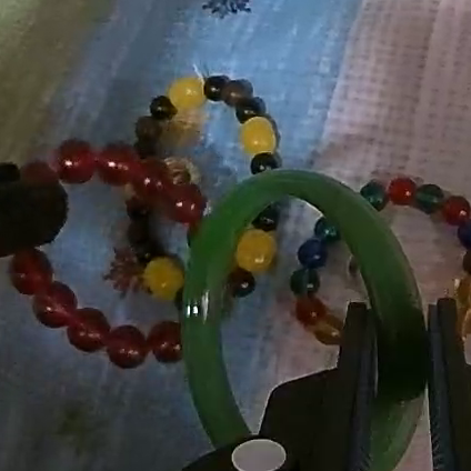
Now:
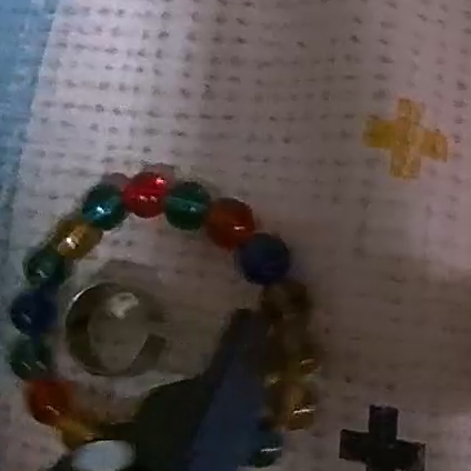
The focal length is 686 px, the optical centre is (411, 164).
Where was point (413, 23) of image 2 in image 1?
out of view
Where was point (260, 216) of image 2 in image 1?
out of view
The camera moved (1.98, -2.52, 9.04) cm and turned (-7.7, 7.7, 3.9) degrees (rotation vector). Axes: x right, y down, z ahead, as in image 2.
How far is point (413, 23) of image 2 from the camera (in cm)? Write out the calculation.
In image 1: out of view, so can't triangulate
Depth ≈ 13.8 cm
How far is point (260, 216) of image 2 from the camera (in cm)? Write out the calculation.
In image 1: out of view, so can't triangulate
Depth ≈ 12.7 cm
